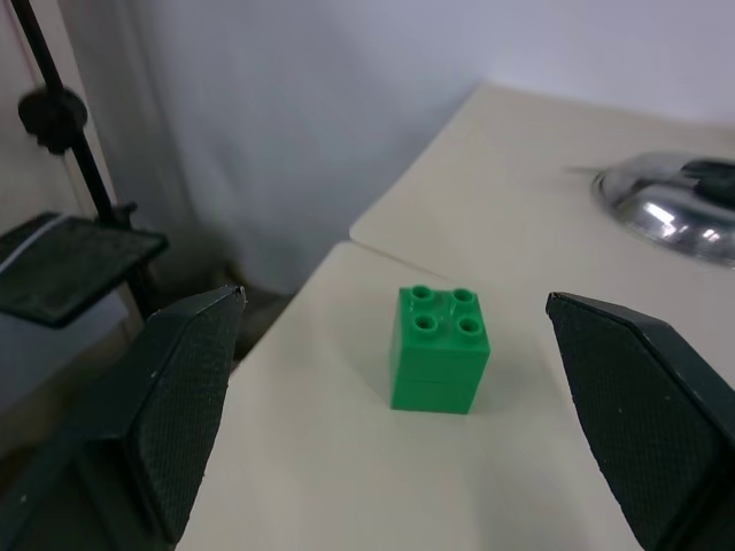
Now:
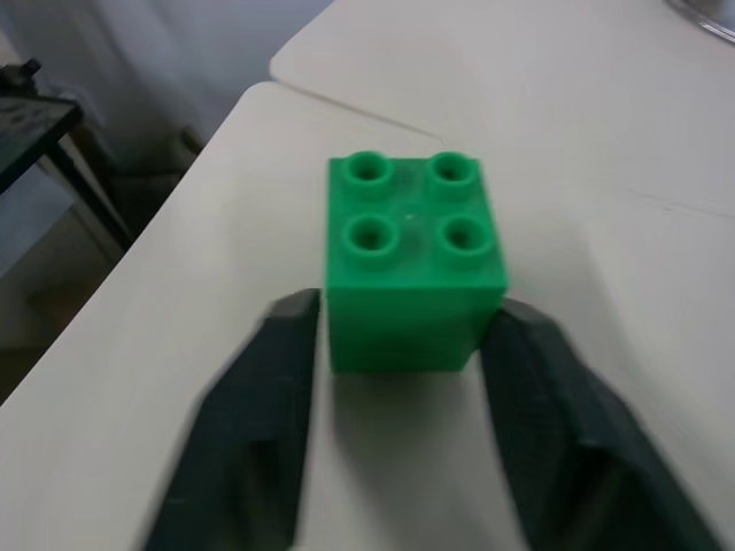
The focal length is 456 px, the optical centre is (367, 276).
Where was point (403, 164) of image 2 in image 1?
[438, 292]
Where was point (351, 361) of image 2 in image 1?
[409, 396]
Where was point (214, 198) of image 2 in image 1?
[318, 306]
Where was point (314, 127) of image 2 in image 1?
[378, 271]
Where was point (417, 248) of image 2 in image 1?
[452, 331]
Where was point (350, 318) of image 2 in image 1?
[415, 365]
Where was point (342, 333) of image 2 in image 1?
[407, 376]
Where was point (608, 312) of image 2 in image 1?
[556, 389]
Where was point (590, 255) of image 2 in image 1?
[548, 359]
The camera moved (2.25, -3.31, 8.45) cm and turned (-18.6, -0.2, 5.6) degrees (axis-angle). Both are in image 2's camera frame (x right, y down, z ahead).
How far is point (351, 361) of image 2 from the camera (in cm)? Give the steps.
Same point in image 1: (409, 396)
Lens distortion: small
With the camera's turn undone = (409, 396) rotated by (18.6, 0.2, -5.6) degrees = (413, 241)
Disparity in y = 241 - 361 = -120 px
Pixels from centre = 241 - 276 = -35 px
Depth = (focal length * move down - pixels from centre * move ahead) / disparity = (456 * (-3.31) - (-35) * 8.45) / (-120) = (-1509.36 - (-295.75)) / (-120) = -1213.61 / (-120) = 10.1 cm
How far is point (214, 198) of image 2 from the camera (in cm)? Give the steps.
Same point in image 1: (318, 306)
Lens distortion: small
With the camera's turn undone = (318, 306) rotated by (18.6, 0.2, -5.6) degrees = (314, 160)
Disparity in x = 314 - 214 = 100 px
Pixels from centre = 314 - 367 = -53 px
Depth = (focal length * move right - pixels from centre * move ahead) / disparity = (456 * 2.25 - (-53) * 8.45) / 100 = (1026 - (-447.85)) / 100 = 1473.85 / 100 = 14.7 cm
